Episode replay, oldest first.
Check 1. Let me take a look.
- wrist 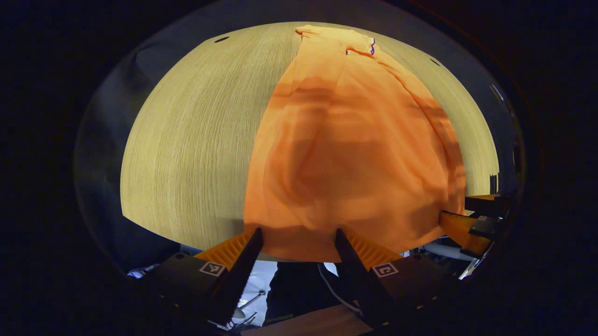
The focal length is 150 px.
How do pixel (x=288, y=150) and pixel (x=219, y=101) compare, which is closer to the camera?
pixel (x=288, y=150)
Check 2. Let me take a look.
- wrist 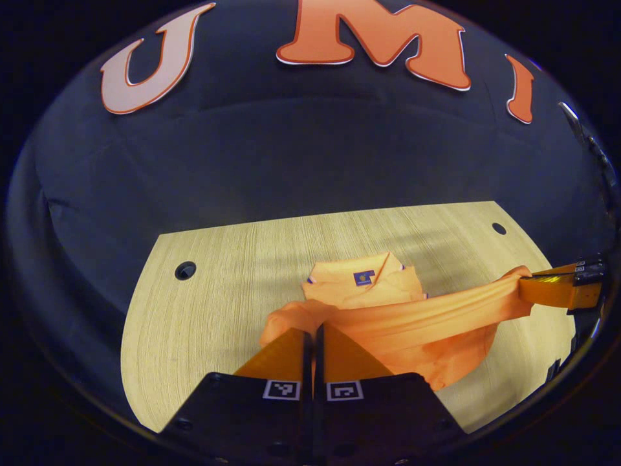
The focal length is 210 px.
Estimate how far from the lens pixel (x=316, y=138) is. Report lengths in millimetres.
353
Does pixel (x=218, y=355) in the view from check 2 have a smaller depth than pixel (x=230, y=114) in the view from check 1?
nope
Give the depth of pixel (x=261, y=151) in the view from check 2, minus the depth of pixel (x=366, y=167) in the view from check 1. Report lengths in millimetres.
209
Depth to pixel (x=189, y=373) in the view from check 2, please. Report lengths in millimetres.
221
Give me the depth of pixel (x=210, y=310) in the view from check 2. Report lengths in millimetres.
327
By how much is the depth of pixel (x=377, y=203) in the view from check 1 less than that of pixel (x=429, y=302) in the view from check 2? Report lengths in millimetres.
25
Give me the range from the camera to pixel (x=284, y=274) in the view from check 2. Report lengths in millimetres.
391
